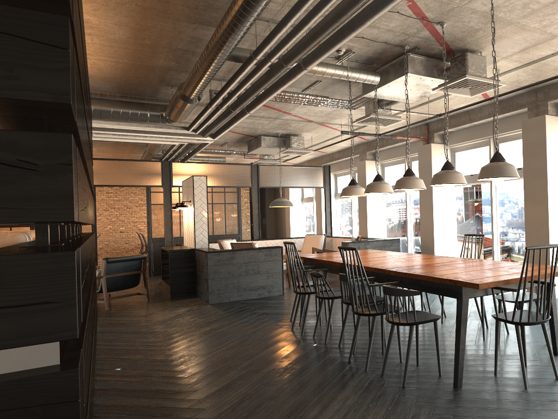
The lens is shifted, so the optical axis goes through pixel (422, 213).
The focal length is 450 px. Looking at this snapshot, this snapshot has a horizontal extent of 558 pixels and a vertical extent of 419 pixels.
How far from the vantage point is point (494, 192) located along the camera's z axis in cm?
816

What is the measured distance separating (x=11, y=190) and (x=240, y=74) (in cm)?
337

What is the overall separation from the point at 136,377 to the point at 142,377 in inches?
2.5

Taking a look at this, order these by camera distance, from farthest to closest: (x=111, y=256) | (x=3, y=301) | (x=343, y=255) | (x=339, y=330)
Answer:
(x=111, y=256), (x=339, y=330), (x=343, y=255), (x=3, y=301)

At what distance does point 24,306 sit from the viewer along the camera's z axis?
1.42 metres

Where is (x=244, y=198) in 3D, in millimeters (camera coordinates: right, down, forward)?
(-6292, -555, 15985)

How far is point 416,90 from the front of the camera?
5774 mm

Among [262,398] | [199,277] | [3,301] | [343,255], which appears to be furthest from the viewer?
[199,277]

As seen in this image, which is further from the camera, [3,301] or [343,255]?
[343,255]

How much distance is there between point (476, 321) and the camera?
17.6 ft

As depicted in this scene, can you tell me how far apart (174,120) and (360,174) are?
526 cm

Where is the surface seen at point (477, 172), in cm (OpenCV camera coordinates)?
(104, -80, 861)

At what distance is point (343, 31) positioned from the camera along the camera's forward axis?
356 centimetres

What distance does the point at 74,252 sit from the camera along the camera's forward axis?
4.90ft

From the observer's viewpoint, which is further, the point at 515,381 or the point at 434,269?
the point at 434,269

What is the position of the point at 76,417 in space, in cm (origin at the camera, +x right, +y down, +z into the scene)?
(-113, 66, 149)

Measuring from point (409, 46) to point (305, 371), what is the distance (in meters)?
3.41

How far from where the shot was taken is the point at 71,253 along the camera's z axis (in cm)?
149

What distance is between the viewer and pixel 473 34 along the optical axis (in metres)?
4.61

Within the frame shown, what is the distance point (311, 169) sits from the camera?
12.4 m

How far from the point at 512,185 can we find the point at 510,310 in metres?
2.65

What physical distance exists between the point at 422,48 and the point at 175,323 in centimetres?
456

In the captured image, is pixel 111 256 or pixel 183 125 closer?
pixel 183 125
